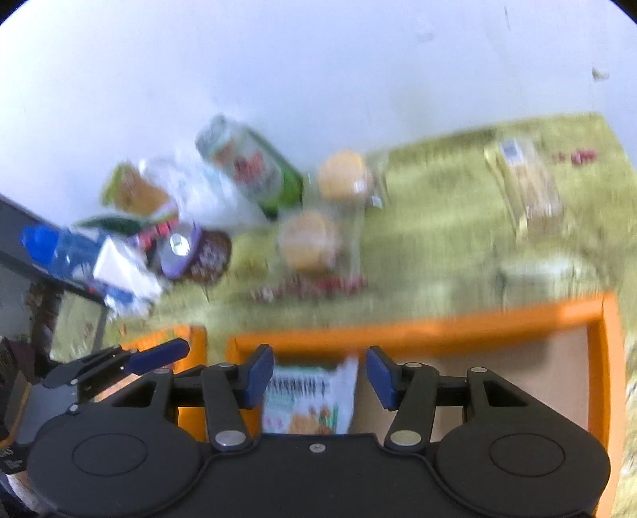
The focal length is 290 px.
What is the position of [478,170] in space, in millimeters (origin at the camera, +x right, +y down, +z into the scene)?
(180, -124, 287)

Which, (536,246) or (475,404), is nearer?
(475,404)

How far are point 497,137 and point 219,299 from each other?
0.450 meters

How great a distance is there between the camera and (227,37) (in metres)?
0.223

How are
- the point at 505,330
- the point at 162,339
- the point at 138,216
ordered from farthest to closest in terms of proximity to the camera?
the point at 138,216, the point at 162,339, the point at 505,330

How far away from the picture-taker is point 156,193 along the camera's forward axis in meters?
0.481

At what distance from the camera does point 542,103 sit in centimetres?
23.6

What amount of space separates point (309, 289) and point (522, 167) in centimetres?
27.0

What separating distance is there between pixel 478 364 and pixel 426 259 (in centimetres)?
11.7

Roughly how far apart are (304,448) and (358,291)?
270mm

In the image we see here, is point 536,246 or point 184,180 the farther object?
point 184,180

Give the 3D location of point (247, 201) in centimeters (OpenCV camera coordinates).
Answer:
(-9.8, -10.8, 39.1)

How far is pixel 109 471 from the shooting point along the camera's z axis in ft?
0.125

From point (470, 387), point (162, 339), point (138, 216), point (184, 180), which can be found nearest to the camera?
point (470, 387)

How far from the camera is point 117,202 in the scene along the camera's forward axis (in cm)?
48.8

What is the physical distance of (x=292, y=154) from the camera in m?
0.393

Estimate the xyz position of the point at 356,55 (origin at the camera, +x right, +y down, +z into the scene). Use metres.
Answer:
(0.038, -0.231, 0.242)

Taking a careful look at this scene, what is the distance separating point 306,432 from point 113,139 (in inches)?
19.24

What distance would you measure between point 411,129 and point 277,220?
22.9 centimetres

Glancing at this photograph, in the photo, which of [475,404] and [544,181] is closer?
[475,404]

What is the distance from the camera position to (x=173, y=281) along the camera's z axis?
1.686ft

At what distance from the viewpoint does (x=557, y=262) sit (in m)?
0.212

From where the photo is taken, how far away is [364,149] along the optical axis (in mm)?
373
